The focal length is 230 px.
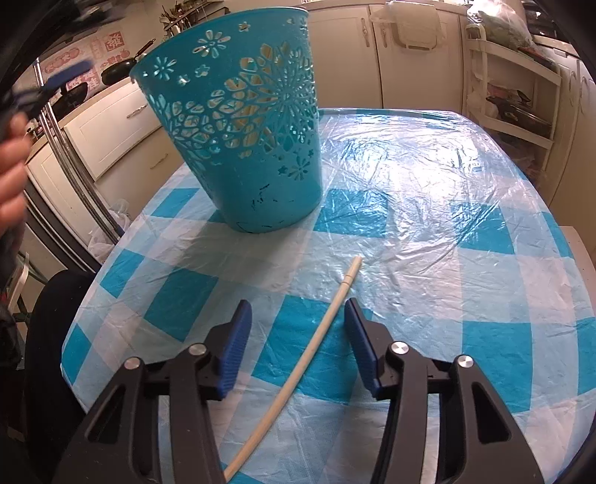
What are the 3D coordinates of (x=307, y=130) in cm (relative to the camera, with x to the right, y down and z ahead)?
(0.6, -8.0, 14.1)

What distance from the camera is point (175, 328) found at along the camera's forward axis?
14.1 centimetres

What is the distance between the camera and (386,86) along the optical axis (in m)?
0.741

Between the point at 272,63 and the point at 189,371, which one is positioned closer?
the point at 189,371

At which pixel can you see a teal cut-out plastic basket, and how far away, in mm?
[253,127], 117 mm

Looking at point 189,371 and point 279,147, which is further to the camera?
point 279,147

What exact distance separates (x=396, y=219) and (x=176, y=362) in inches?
6.58

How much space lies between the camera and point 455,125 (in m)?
0.250

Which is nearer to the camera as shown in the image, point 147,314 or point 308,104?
point 308,104

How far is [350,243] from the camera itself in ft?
0.527

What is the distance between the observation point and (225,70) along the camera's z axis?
0.086 metres

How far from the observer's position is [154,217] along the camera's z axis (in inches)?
9.82

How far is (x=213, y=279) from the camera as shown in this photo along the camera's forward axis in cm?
16.4

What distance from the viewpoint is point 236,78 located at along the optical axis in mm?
91

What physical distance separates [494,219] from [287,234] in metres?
0.178

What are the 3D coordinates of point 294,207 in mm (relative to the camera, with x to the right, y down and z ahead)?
(-3, -32, 175)

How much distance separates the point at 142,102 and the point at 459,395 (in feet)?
4.521

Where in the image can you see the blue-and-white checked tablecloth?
(428, 209)

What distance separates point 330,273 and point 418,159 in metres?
0.170
